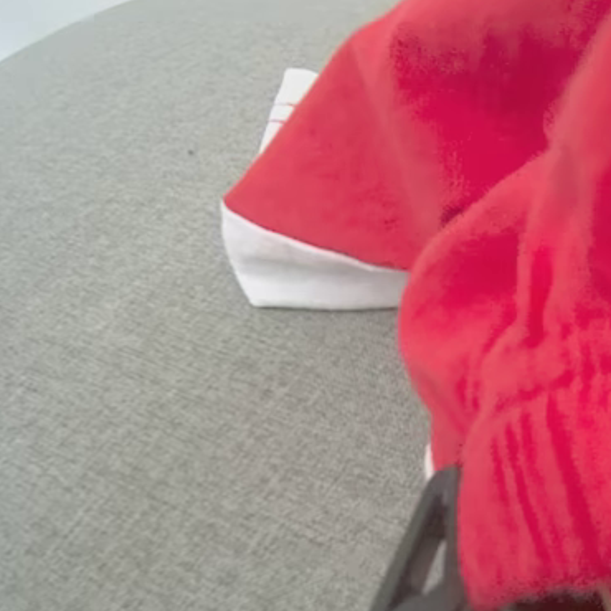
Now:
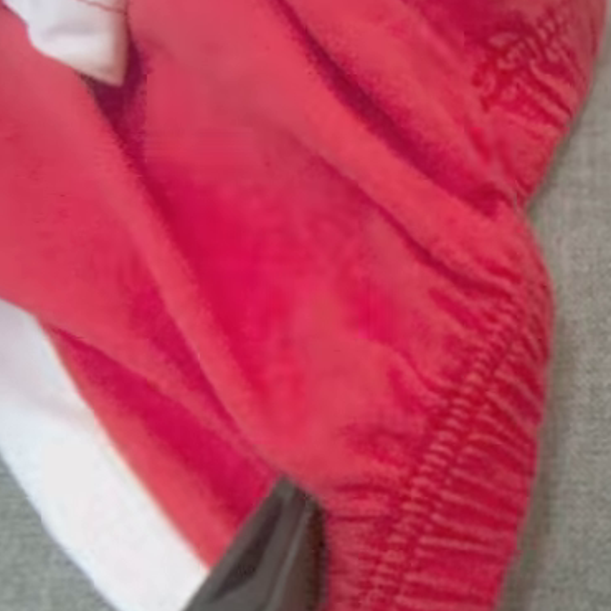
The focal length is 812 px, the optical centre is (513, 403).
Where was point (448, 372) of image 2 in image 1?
moved
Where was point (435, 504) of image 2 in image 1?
moved
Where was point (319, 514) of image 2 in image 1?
moved
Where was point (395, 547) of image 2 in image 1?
moved
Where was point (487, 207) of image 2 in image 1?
moved
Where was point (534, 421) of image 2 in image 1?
moved
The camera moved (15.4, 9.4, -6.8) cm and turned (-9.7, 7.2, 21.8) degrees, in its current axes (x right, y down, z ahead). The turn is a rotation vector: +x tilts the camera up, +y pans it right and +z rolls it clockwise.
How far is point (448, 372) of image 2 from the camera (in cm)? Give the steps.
Match in image 1: it moved, so can't triangulate
Depth ≈ 9.8 cm
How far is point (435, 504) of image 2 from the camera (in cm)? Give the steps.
Match in image 1: it moved, so can't triangulate
Depth ≈ 9.7 cm
